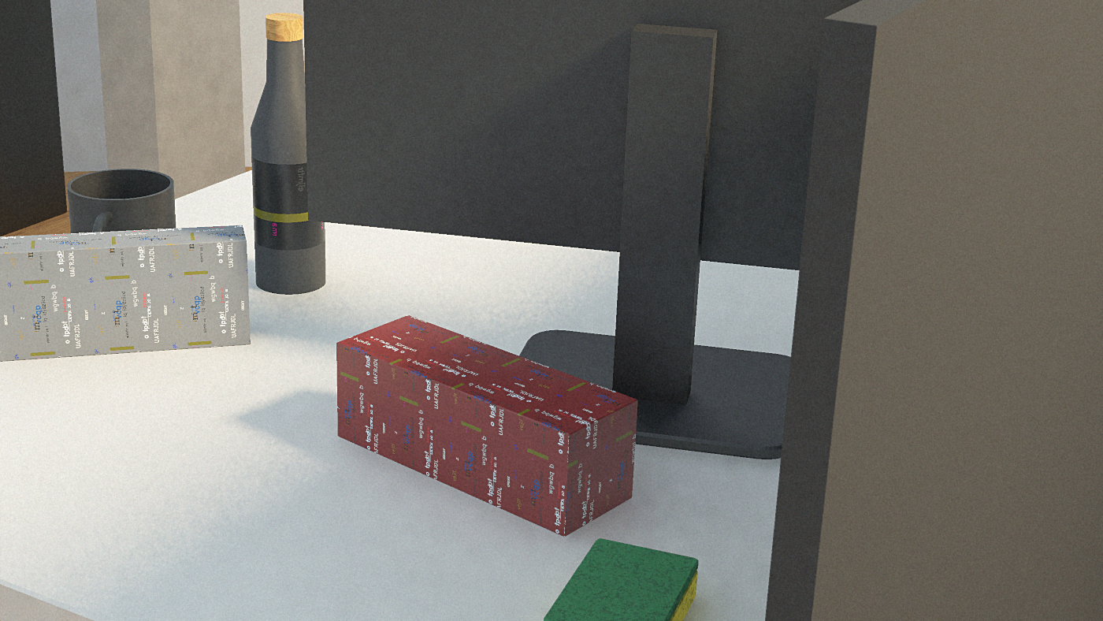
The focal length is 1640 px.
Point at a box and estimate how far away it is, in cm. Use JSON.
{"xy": [488, 422], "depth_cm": 104.1}
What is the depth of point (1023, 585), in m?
1.17
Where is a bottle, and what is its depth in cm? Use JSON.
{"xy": [284, 170], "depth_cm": 134.7}
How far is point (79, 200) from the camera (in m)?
1.38
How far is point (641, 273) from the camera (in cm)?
115.8
